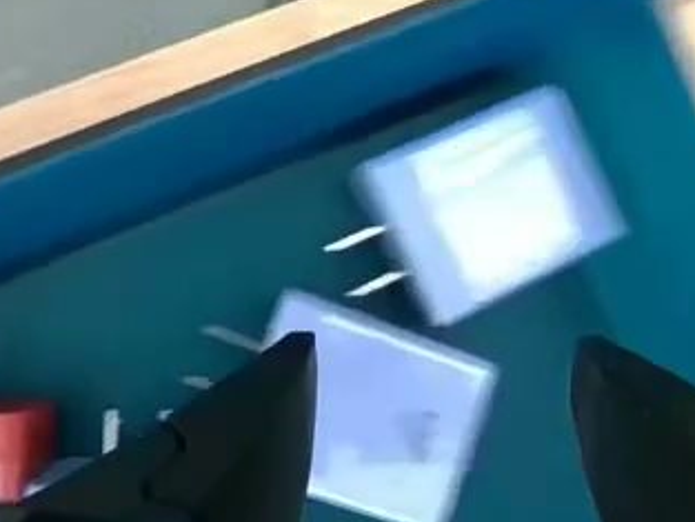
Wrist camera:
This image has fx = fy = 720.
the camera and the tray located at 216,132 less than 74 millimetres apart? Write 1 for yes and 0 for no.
0

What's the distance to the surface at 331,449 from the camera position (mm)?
176 millimetres

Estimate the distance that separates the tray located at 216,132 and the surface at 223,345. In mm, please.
69 millimetres

